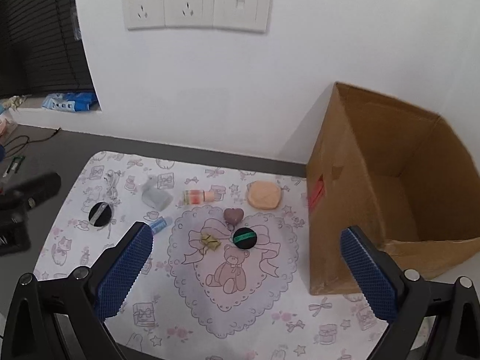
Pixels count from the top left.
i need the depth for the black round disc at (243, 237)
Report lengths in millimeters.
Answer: About 371 mm.
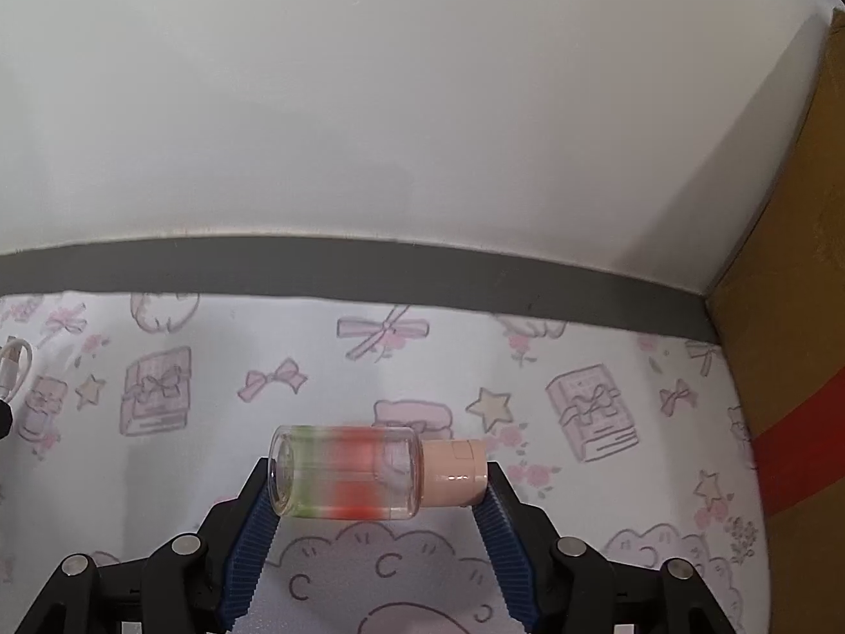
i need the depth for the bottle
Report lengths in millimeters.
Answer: About 101 mm.
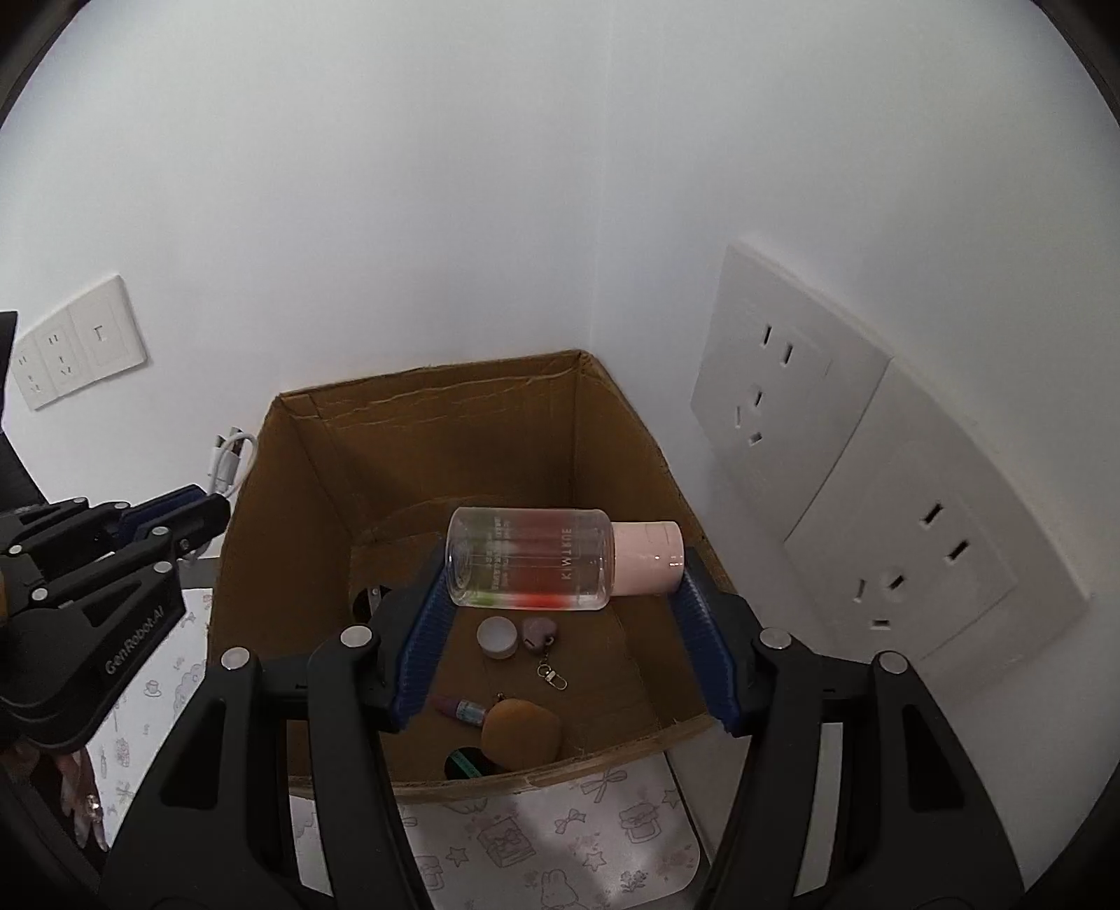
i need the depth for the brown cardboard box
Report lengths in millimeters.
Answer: About 384 mm.
